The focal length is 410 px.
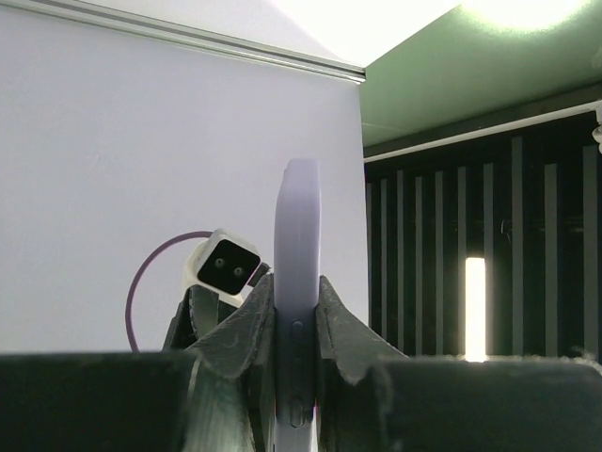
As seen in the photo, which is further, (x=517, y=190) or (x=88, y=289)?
(x=517, y=190)

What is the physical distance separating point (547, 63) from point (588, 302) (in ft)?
3.12

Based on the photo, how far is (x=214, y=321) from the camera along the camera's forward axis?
0.28 meters

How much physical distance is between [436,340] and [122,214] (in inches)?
80.57

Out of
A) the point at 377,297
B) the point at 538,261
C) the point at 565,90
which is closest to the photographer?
the point at 565,90

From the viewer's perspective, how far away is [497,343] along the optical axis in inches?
77.86

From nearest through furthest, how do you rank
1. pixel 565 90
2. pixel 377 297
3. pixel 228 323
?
pixel 228 323
pixel 565 90
pixel 377 297

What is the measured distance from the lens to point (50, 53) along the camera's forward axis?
704 mm

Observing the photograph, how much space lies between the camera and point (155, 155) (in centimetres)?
78.9

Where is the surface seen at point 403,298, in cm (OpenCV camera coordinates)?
(64.6, 45.6, 255.6)

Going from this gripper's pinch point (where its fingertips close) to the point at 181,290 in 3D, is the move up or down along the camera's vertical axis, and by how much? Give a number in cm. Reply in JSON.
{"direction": "down", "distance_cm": 10.8}

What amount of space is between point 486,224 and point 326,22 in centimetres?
153.6

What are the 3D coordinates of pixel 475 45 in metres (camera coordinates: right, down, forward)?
(0.565, -0.582, 1.303)

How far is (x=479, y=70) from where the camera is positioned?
57.58 inches

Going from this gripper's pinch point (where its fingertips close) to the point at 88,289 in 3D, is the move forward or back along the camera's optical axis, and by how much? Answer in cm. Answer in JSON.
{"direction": "forward", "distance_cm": 57.5}

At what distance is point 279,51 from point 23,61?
0.49 meters

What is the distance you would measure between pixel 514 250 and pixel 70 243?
183.1 centimetres

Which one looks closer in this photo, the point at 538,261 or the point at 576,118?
the point at 576,118

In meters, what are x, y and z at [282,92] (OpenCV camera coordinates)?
(-0.042, -0.304, 0.928)

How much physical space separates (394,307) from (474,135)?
120.4 cm

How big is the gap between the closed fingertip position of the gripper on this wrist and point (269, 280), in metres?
0.02

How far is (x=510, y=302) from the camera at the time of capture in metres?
1.93

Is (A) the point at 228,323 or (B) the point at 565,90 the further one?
(B) the point at 565,90

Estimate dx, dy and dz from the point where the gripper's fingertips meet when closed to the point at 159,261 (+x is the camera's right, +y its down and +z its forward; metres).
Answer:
(-0.273, 0.048, 0.636)

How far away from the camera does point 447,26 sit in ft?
3.94

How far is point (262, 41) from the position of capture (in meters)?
0.88

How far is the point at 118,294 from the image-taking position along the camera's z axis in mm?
748
